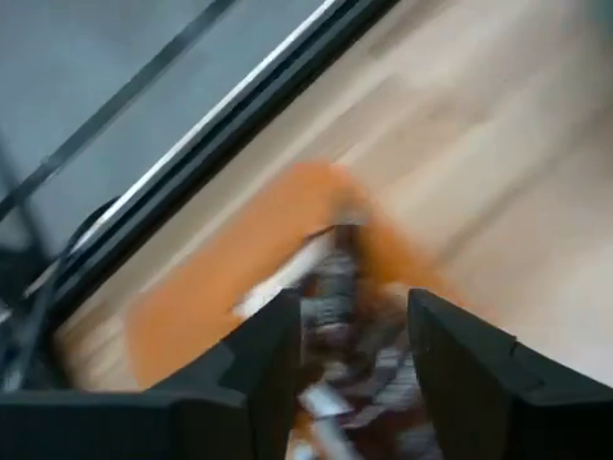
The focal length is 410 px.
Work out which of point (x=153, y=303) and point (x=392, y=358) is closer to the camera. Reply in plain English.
Looking at point (x=153, y=303) and point (x=392, y=358), what sits nearer the lens is point (x=392, y=358).
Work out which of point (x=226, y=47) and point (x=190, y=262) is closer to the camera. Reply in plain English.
Looking at point (x=226, y=47) and point (x=190, y=262), what sits nearer the lens is point (x=190, y=262).
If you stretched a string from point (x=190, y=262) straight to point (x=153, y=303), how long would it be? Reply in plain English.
The direct distance between point (x=190, y=262) and point (x=153, y=303) works out to 3.5 cm.
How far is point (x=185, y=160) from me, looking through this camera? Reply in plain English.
The distance from the camera to point (x=185, y=160) is 26.1 cm.
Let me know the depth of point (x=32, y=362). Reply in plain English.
From the lens, point (x=32, y=362) is about 25.5 cm away.
